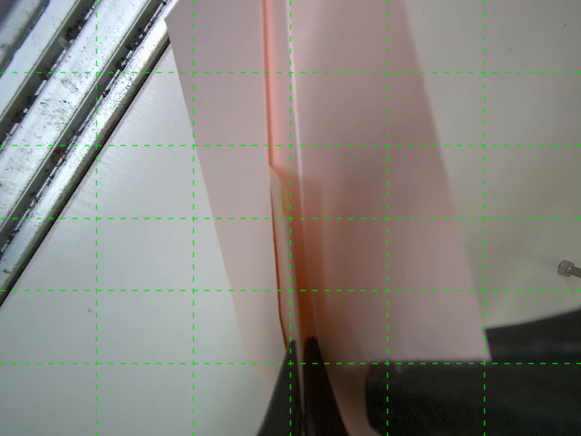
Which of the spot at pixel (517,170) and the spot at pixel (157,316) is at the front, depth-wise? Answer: spot at pixel (157,316)
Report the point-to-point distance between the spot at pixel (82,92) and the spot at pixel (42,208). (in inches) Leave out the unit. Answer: 3.2
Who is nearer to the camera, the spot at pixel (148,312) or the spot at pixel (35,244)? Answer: spot at pixel (35,244)
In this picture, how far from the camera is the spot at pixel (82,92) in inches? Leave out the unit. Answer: 7.0
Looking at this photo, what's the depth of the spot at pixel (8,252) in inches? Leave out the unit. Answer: 7.4
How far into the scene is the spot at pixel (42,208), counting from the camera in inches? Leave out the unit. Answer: 7.4
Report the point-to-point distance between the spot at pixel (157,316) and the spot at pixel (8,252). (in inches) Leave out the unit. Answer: 4.3
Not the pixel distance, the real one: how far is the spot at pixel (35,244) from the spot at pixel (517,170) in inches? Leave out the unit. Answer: 19.8
